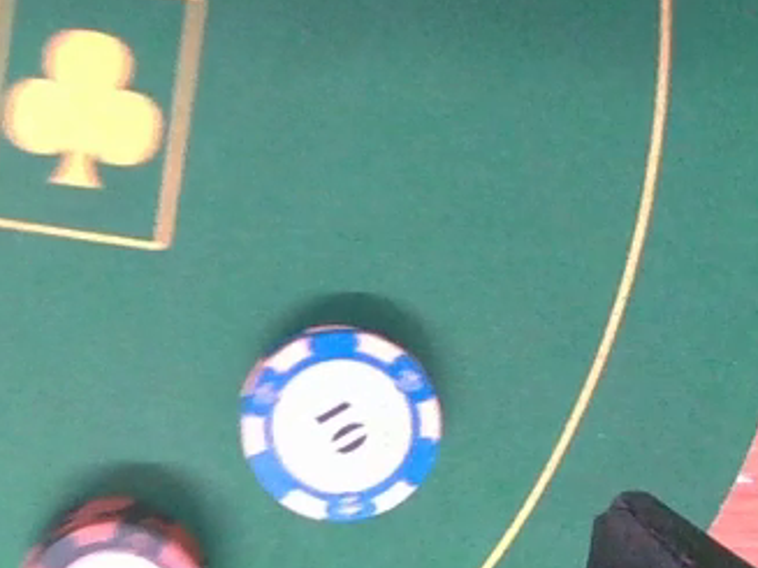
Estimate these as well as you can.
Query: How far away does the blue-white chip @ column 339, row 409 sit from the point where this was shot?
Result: About 0.187 meters from the camera.
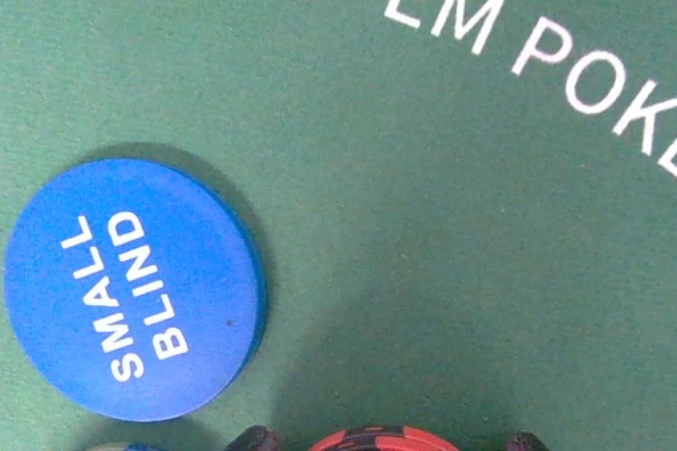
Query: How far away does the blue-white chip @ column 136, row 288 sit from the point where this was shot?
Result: About 0.093 meters from the camera.
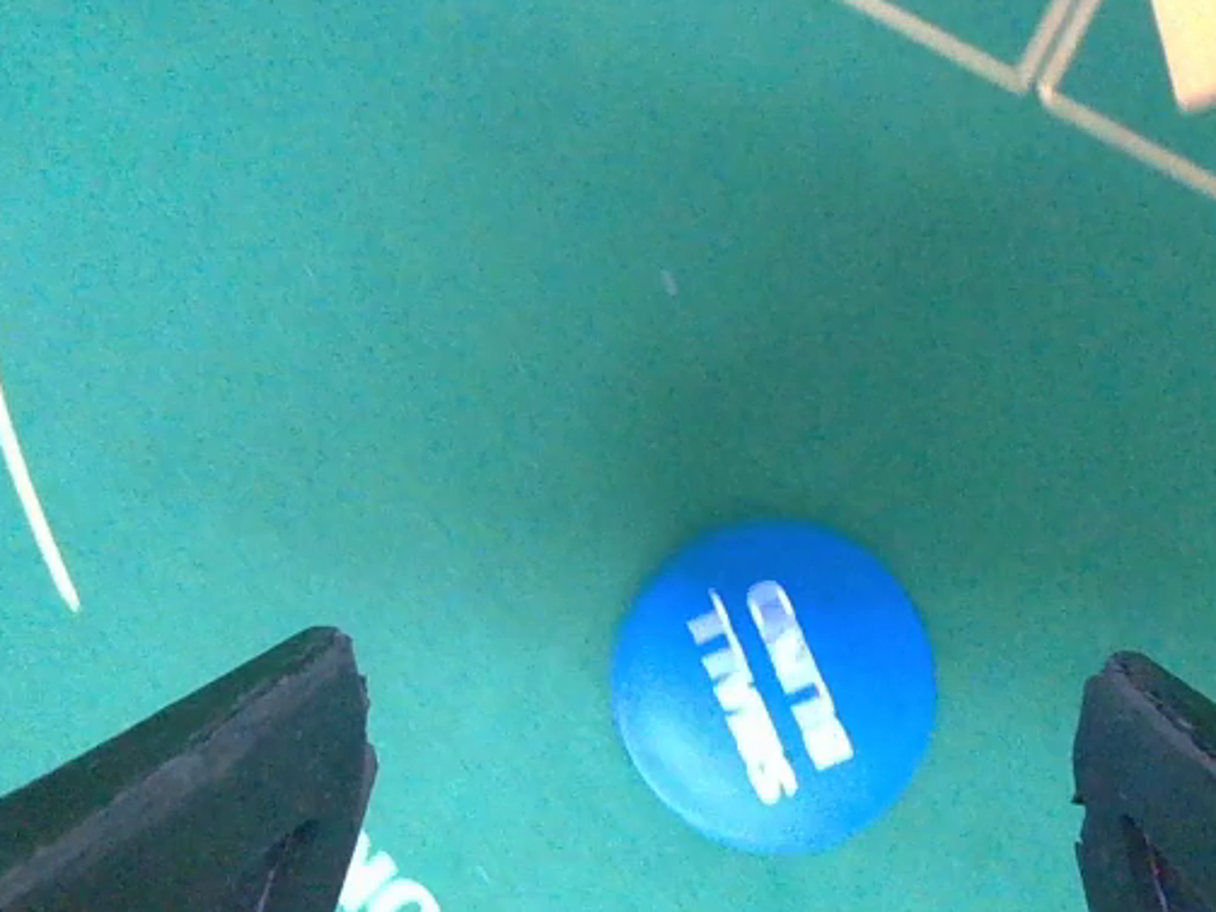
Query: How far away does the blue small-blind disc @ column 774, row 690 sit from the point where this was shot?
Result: About 0.142 meters from the camera.
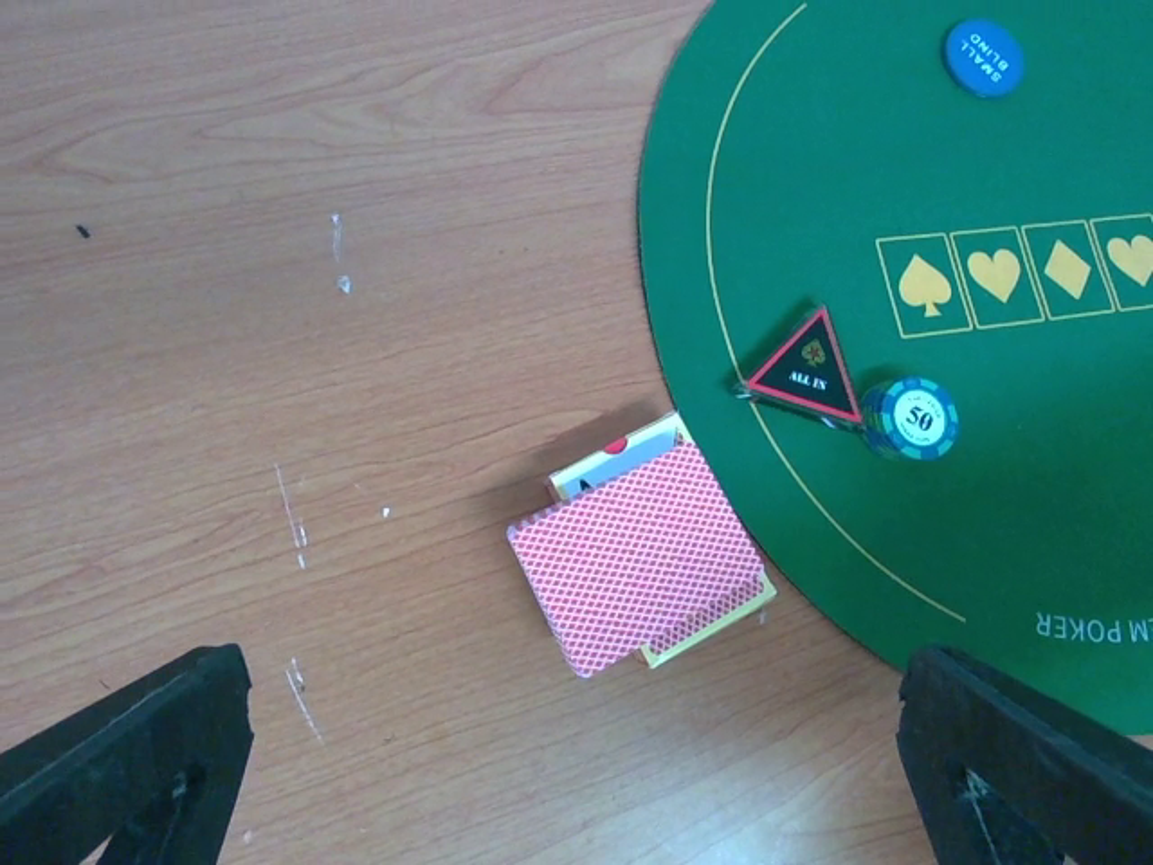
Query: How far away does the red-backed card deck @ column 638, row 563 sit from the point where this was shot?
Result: About 0.288 meters from the camera.
